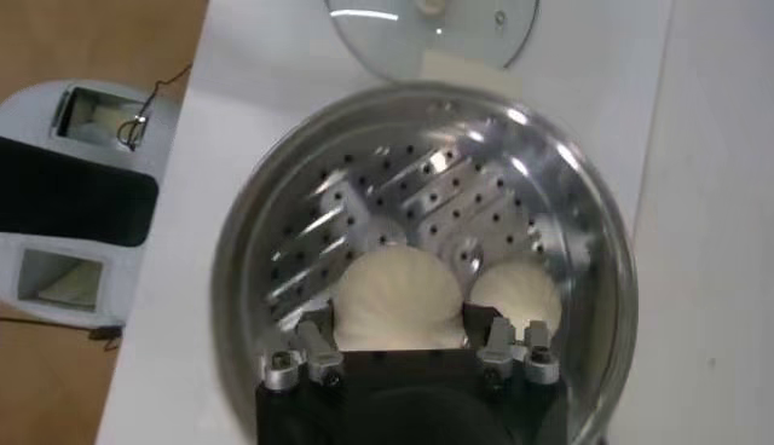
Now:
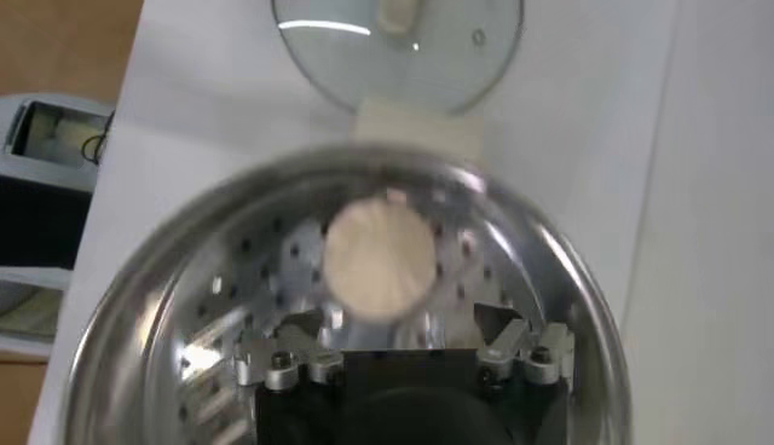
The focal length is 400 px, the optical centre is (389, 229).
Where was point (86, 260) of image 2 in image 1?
[166, 209]
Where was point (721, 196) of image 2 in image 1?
[710, 160]
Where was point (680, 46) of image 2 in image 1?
[675, 30]
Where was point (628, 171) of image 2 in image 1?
[629, 139]
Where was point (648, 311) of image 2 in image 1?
[648, 259]
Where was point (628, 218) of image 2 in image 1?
[629, 179]
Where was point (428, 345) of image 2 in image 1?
[472, 260]
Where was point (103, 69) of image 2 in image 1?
[132, 60]
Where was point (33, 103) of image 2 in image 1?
[75, 89]
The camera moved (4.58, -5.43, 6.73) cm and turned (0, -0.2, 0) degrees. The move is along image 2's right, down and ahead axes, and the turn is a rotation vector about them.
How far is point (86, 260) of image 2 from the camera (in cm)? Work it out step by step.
Match in image 1: (166, 209)
Lens distortion: small
Corrected for the turn = (166, 209) rotated by (0, 0.2, 0) degrees = (168, 209)
Disparity in x = 168 - 86 = 82 px
Pixels from centre = 168 - 389 = -221 px
Depth = (focal length * move right - pixels from centre * move ahead) / disparity = (400 * 4.58 - (-221) * 6.73) / 82 = (1832 - (-1487.33)) / 82 = 3319.33 / 82 = 40.5 cm
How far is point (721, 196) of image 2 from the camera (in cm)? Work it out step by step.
Match in image 1: (710, 160)
Lens distortion: small
Corrected for the turn = (710, 160) rotated by (0, 0.2, 0) degrees = (712, 160)
Disparity in y = 160 - 196 = -36 px
Pixels from centre = 160 - 229 = -69 px
Depth = (focal length * move down - pixels from centre * move ahead) / disparity = (400 * (-5.43) - (-69) * 6.73) / (-36) = (-2172 - (-464.37)) / (-36) = -1707.63 / (-36) = 47.4 cm
